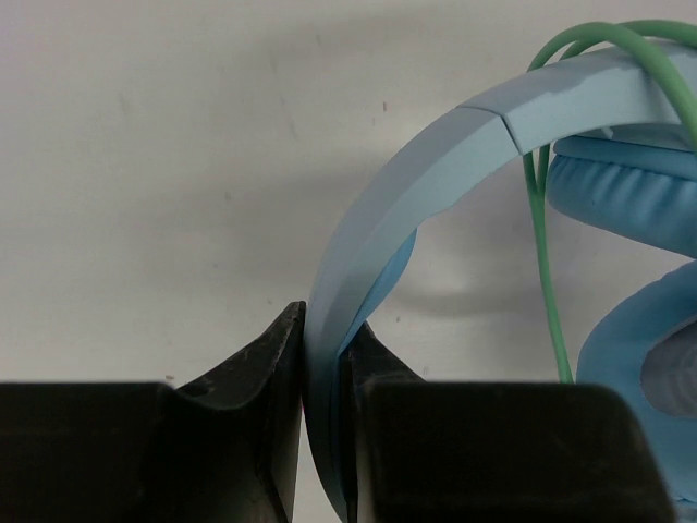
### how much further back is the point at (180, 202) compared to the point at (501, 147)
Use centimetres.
Roughly 19.5 cm farther from the camera.

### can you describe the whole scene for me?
a dark two-fingered gripper is closed around the band of a pair of light blue headphones. the padded ear cushions are on the right, and a green cable loops over the band. behind it all is a pale surface with a few small specks and soft shadows.

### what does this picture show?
it shows a black gripper holding light blue headphones with a green cord over a pale surface.

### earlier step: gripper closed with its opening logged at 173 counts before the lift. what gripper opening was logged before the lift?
the gripper opening was logged at 173 counts.

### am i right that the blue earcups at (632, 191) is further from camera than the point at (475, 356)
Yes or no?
No.

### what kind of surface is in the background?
a plain off-white surface with small specks

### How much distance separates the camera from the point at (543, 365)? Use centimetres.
About 29.1 cm from the camera.

